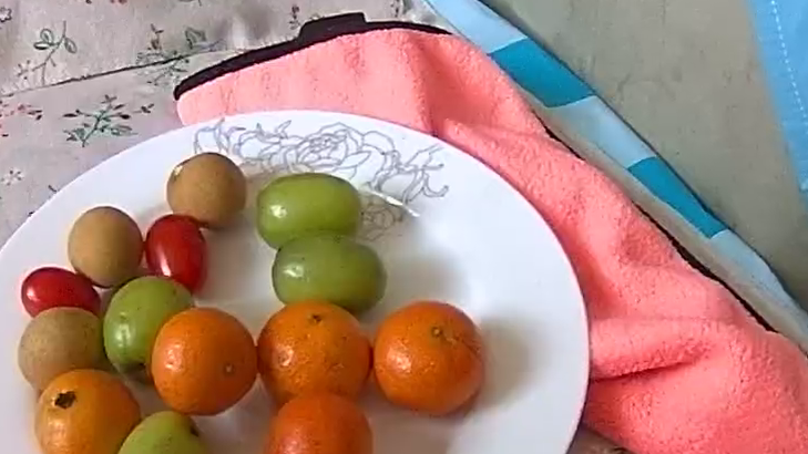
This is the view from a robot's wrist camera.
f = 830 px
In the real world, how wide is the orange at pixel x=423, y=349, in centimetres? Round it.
3 centimeters

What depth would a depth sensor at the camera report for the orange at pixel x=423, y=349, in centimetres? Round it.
23 centimeters

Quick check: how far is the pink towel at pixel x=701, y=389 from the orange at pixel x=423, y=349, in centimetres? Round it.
8 centimeters

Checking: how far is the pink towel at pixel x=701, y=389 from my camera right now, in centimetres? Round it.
24 centimeters

